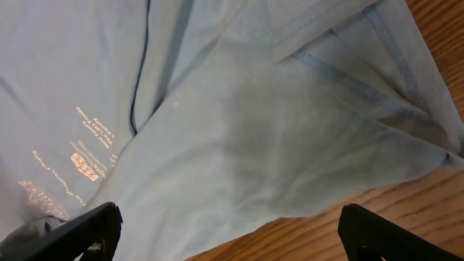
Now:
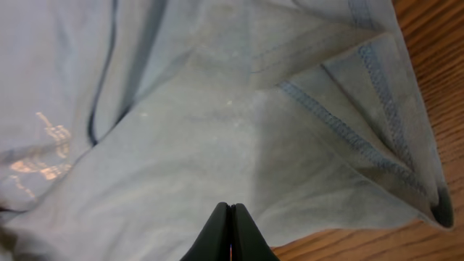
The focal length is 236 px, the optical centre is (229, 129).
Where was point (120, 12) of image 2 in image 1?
[153, 12]
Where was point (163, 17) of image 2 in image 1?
[191, 10]
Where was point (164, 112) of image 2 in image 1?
[195, 96]
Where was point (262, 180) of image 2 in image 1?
[289, 150]
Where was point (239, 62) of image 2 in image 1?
[260, 41]
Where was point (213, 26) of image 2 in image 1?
[235, 12]
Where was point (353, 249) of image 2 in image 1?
hidden
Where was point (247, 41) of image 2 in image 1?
[266, 21]
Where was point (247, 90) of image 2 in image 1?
[269, 66]
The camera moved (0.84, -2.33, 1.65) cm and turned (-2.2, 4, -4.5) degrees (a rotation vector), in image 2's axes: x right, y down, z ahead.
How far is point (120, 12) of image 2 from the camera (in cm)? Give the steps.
Match in image 1: (153, 12)
Lens distortion: small
Corrected for the turn = (153, 12) rotated by (2.2, -4, 4.5) degrees = (143, -9)
Disparity in x = 143 − 120 = 23 px
Pixels from centre = 143 − 229 = -86 px
Depth = (focal length × move right − pixels from centre × move ahead) ÷ disparity = (236 × 0.84 − (-86) × 1.65) ÷ 23 = (198.24 − (-141.9)) ÷ 23 = 340.14 ÷ 23 = 14.8 cm
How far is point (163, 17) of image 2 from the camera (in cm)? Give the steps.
Match in image 1: (191, 10)
Lens distortion: small
Corrected for the turn = (191, 10) rotated by (2.2, -4, 4.5) degrees = (183, -7)
Disparity in y = -7 − 17 = -24 px
Pixels from centre = -7 − 129 = -136 px
Depth = (focal length × move down − pixels from centre × move ahead) ÷ disparity = (236 × (-2.33) − (-136) × 1.65) ÷ (-24) = (-549.88 − (-224.4)) ÷ (-24) = -325.48 ÷ (-24) = 13.6 cm
